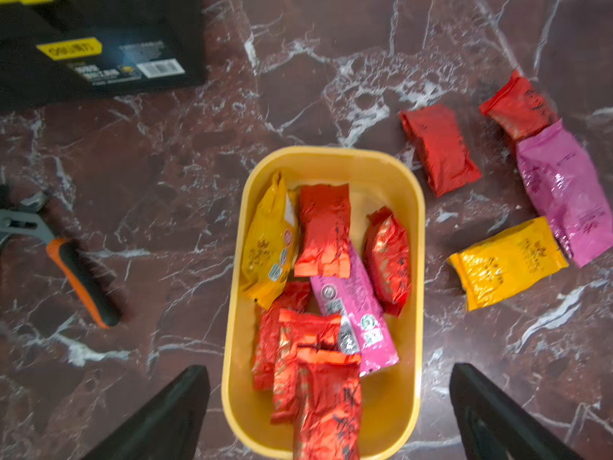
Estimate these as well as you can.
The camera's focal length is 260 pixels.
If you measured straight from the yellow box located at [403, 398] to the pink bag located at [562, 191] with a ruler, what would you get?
Close to 9.7 inches.
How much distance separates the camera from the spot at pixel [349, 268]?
Its depth is about 10.0 inches.
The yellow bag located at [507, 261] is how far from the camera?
Its depth is about 9.3 inches.
